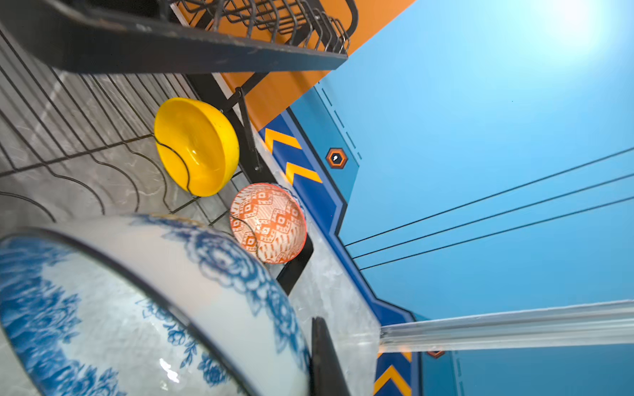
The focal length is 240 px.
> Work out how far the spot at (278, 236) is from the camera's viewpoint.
38.3 cm
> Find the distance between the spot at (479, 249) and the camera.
49.0 cm
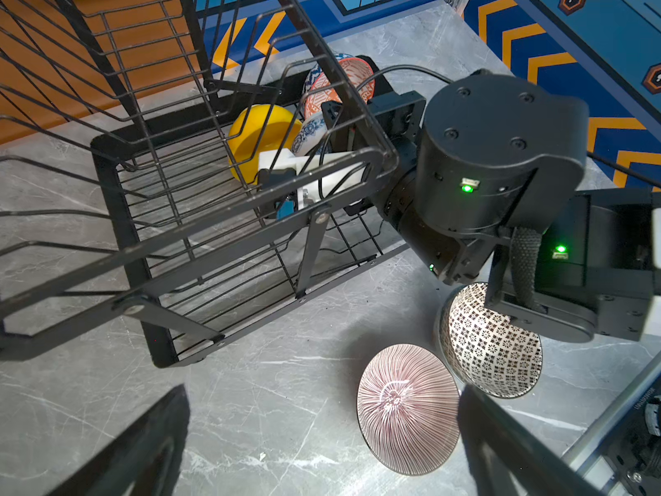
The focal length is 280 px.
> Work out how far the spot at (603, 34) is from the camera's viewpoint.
48.6 cm
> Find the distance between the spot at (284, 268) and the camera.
37.3 cm
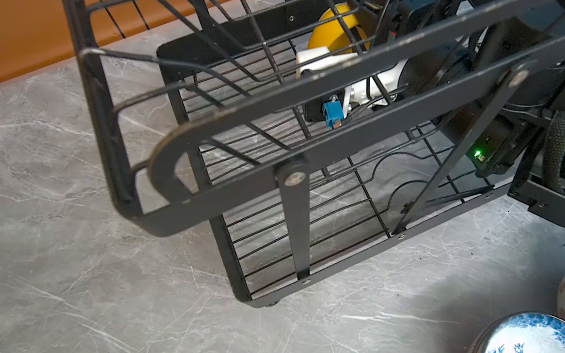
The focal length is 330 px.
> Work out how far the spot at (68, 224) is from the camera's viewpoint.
38.7 cm
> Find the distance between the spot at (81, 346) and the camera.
33.1 cm
